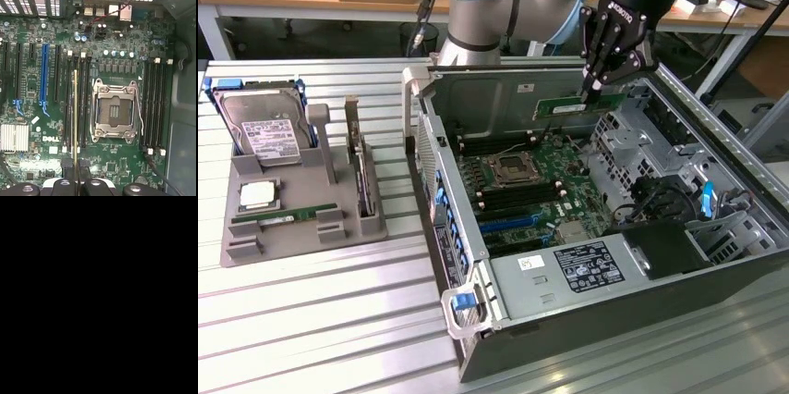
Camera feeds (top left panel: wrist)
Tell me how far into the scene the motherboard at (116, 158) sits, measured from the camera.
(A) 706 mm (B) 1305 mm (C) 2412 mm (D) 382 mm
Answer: D
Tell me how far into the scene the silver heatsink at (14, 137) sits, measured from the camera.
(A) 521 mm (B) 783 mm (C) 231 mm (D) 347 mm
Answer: D
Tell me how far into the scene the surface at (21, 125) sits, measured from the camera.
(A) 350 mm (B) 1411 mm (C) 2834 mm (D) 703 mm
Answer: A
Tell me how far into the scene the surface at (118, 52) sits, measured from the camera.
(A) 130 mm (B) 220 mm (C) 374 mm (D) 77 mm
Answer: C
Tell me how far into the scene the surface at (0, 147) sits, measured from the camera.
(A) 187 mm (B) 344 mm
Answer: B
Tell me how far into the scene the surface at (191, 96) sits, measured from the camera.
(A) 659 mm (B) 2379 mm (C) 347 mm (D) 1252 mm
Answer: C
